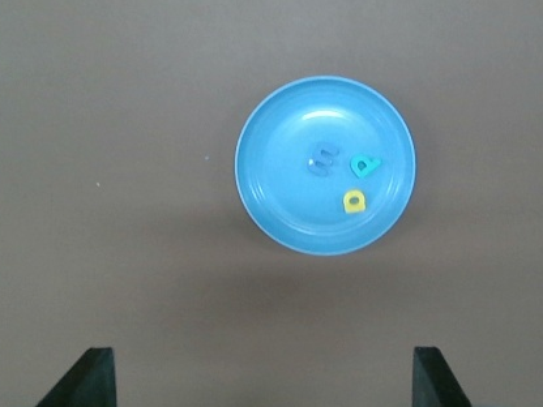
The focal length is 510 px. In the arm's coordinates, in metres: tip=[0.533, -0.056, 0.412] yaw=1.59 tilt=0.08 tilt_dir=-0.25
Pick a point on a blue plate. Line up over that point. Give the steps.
Blue plate: at (324, 149)
Where the gripper would land: (296, 162)
Offset right in the picture ≈ 0.031 m
Offset up in the picture ≈ 0.013 m
Picture right, in the arm's axes = (cos(yaw), sin(yaw)) = (cos(1.59), sin(1.59)) = (-0.019, 1.000)
Picture up, in the arm's axes = (-sin(yaw), cos(yaw)) = (-1.000, -0.019)
Move = offset right × picture right + offset up × picture up = 0.031 × (-0.019, 1.000) + 0.013 × (-1.000, -0.019) = (-0.014, 0.031) m
Goal = tip + move = (0.533, -0.056) + (-0.014, 0.031) = (0.519, -0.025) m
Distance to move = √((-0.014)² + 0.031²) = 0.034 m
Lined up to begin with (within 0.02 m)? 0.034 ≥ 0.02, so no
